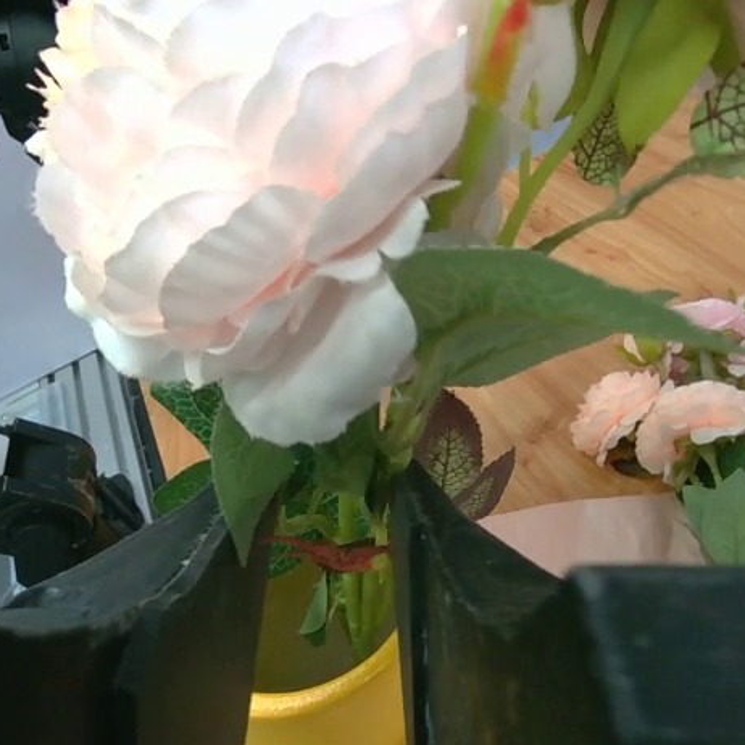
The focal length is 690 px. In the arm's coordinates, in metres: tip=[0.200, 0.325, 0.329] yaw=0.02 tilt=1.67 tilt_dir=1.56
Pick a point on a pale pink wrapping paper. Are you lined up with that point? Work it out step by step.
Pale pink wrapping paper: at (613, 531)
Spot straight below the gripper: (329, 466)
Offset right in the image: about 0.081 m
Offset up in the image: about 0.128 m (measured in the arm's xy plane; from this camera angle, the point appears below the landing spot)
Image right, in the arm's axes = (cos(yaw), sin(yaw)) = (cos(0.02), sin(0.02)) = (1.000, 0.020)
Image up, in the arm's axes = (-sin(yaw), cos(yaw)) = (-0.020, 1.000)
Move = offset right * image right + offset up * image up = 0.081 * (1.000, 0.020) + 0.128 * (-0.020, 1.000) = (0.078, 0.130) m
Target = tip + move = (0.200, 0.325) + (0.078, 0.130) = (0.278, 0.455) m
Distance to move = sqrt(0.078^2 + 0.130^2) = 0.152 m
Lined up (within 0.02 m)? 0.152 >= 0.02, so no
